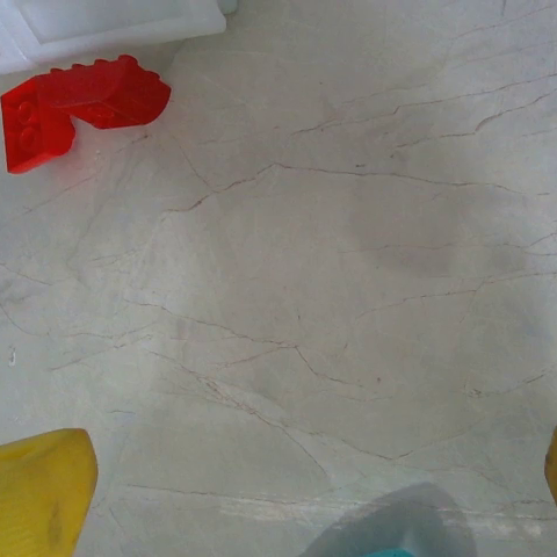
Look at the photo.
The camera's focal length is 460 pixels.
Relative to the camera, the red lego at column 37, row 132 sits at a depth of 25 cm.
Centering the tool tip on the red lego at column 37, row 132 calls for a sideways translation of 15 cm left.
In the gripper's frame, the red lego at column 37, row 132 sits relative to its pointing line, up or down, at 4 cm up.
